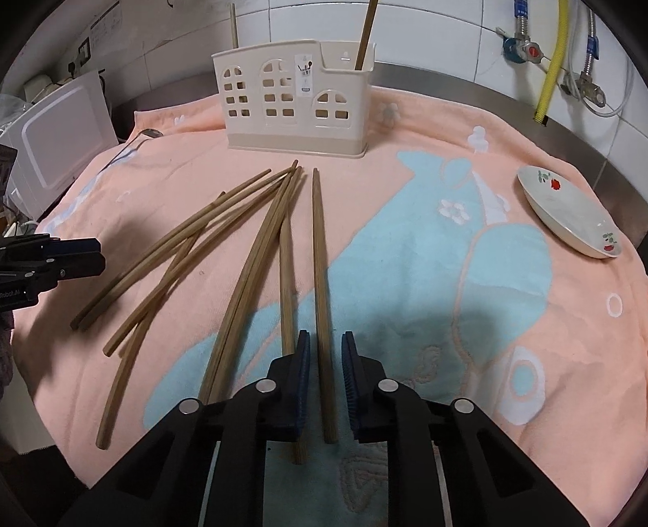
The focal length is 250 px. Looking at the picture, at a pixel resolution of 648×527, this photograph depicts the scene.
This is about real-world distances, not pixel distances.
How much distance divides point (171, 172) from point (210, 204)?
133 mm

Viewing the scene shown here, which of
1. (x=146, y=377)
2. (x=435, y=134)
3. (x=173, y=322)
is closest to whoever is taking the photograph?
(x=146, y=377)

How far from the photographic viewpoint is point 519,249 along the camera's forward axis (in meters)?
0.18

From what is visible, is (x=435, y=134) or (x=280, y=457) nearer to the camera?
(x=280, y=457)

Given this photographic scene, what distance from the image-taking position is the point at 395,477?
4.1 centimetres

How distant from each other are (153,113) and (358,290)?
0.59m

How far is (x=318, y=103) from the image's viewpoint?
0.23 metres

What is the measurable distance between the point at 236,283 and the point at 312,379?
0.08 metres

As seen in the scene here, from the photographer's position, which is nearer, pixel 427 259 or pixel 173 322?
pixel 173 322

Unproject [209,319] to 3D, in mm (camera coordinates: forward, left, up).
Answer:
(139, 70, -33)

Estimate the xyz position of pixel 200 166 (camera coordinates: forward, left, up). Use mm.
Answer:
(276, 157, 125)

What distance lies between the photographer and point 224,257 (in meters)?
0.17

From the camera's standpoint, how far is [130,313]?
0.14 meters

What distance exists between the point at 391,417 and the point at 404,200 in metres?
0.20

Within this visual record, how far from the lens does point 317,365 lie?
0.399 ft

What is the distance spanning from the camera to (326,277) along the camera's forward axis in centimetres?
16.0

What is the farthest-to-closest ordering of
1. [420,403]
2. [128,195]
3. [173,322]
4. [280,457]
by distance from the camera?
[128,195] > [173,322] > [280,457] > [420,403]

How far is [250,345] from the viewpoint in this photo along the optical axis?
0.13m

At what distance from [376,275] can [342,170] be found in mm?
145

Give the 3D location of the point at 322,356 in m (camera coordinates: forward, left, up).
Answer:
(0.123, 0.001, -0.048)

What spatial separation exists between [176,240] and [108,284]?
7.4 cm

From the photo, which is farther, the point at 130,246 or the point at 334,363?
the point at 130,246

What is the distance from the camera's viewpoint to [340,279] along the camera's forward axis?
15.9 centimetres
